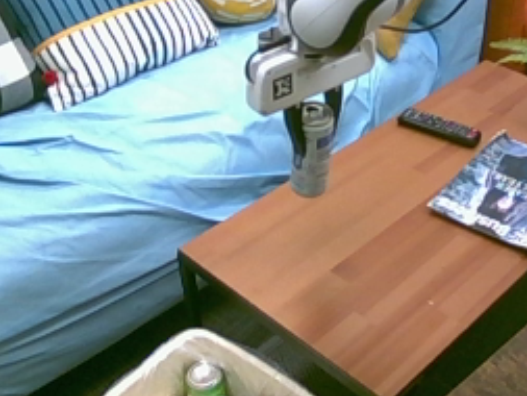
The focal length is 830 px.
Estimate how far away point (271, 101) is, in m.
1.084
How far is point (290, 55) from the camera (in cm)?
107.1
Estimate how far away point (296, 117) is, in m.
1.139
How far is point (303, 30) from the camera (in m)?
0.928
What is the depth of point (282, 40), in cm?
106.6
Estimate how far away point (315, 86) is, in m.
1.123
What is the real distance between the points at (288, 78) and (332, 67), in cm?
7.1
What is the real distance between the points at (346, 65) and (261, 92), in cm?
14.0
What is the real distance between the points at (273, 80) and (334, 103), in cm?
13.1
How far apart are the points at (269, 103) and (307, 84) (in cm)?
6.2
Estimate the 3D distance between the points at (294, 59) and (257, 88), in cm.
6.2
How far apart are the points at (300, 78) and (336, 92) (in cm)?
8.3
